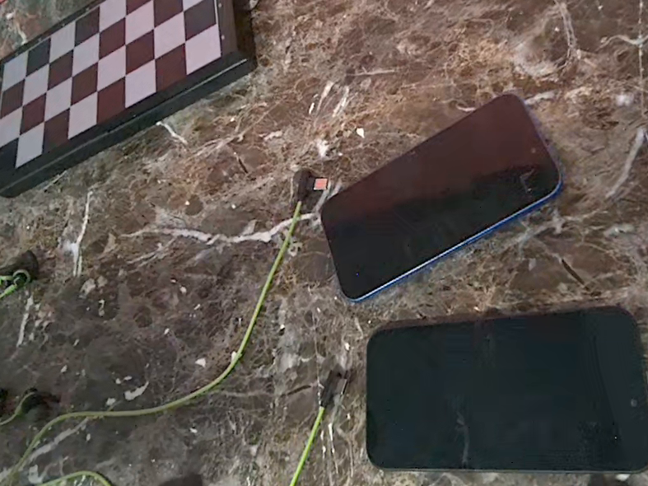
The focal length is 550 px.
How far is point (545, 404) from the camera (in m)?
0.274
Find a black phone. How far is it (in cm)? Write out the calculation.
Pixel: (517, 392)
Edge pixels: (366, 390), (646, 390)
Size in pixels = 646 - 366 = 280 px
Real size ≈ 14.5 cm
Distance = focal length × real size / size in pixels = 550 × 14.5 / 280 = 28.5 cm
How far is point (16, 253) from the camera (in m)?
0.495
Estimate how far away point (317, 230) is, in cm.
37.4
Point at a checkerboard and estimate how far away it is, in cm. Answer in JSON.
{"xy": [155, 45], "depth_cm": 46.5}
